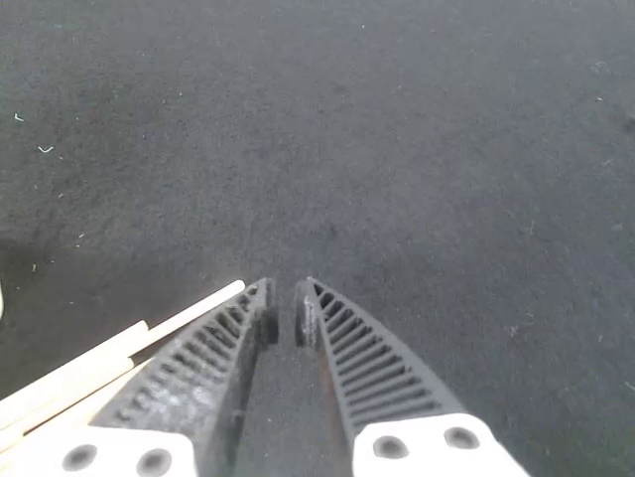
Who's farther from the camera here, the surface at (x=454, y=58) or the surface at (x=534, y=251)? surface at (x=454, y=58)
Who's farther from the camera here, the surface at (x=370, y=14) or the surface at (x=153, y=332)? surface at (x=370, y=14)
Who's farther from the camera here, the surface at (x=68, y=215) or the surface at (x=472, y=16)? surface at (x=472, y=16)
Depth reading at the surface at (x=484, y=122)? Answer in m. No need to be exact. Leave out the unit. 0.24
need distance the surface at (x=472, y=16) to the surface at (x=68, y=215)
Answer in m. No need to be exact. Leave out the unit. 0.26
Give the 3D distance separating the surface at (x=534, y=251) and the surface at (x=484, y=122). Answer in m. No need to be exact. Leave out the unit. 0.08
